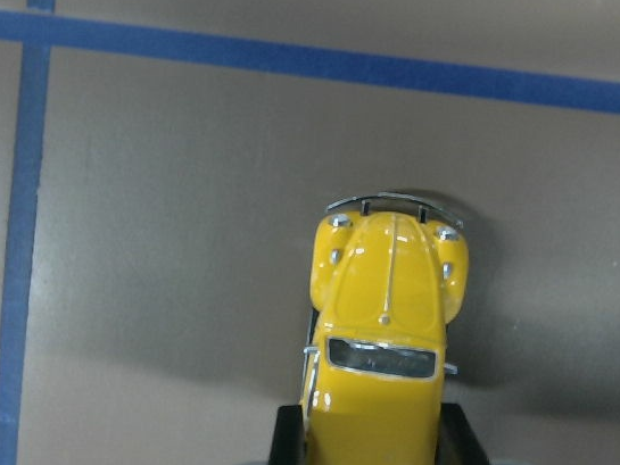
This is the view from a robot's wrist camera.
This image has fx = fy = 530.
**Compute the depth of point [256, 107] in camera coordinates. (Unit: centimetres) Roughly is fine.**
18 centimetres

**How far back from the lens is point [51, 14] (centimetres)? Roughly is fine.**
19 centimetres

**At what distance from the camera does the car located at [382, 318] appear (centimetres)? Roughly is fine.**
14 centimetres

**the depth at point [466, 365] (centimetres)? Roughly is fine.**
18 centimetres

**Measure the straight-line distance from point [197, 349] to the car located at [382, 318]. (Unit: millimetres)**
78 millimetres

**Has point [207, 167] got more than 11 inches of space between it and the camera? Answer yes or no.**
no

